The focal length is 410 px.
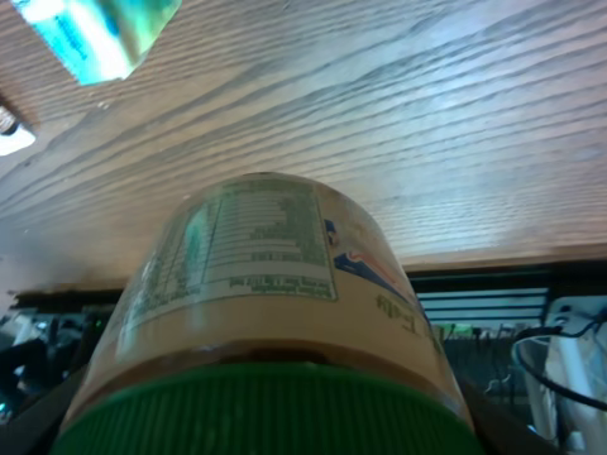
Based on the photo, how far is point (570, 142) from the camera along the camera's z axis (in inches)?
8.08

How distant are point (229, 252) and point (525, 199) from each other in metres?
0.216

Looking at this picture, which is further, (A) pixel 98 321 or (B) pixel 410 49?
(A) pixel 98 321

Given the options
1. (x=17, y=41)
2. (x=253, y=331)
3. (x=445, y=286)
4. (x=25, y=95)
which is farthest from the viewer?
(x=445, y=286)

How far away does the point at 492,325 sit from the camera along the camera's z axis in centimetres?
34.4

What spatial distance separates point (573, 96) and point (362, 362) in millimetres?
180

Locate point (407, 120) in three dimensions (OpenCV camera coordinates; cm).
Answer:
(5.1, -5.3, 20.5)

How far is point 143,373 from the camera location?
64mm

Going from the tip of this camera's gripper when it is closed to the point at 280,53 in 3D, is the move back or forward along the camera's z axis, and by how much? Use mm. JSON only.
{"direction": "forward", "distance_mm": 86}

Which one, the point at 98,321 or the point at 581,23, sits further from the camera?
the point at 98,321

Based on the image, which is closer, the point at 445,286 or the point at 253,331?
the point at 253,331

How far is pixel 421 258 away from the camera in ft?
1.013

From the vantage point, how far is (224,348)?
63 mm

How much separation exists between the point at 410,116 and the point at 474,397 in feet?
0.481

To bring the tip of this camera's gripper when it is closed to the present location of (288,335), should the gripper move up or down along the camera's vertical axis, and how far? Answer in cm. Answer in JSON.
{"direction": "up", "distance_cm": 1.7}

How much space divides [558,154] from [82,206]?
1.020 feet

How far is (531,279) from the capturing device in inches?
12.11

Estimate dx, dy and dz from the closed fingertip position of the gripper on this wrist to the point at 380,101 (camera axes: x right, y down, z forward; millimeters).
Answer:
(42, -94, 102)

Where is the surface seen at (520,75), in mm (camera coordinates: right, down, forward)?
(92, -65, 178)

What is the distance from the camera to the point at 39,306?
0.457 m

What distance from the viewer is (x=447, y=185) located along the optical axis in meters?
0.240

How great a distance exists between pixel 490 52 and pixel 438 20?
2.7 centimetres

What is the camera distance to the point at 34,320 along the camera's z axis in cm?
47.3

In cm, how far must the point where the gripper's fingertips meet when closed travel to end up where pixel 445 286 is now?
24.8

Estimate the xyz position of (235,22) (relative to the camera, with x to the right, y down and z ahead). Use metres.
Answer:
(-0.029, -0.086, 0.170)

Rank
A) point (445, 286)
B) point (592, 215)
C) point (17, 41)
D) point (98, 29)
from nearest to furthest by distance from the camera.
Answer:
1. point (98, 29)
2. point (17, 41)
3. point (592, 215)
4. point (445, 286)

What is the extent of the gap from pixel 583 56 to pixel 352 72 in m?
0.092
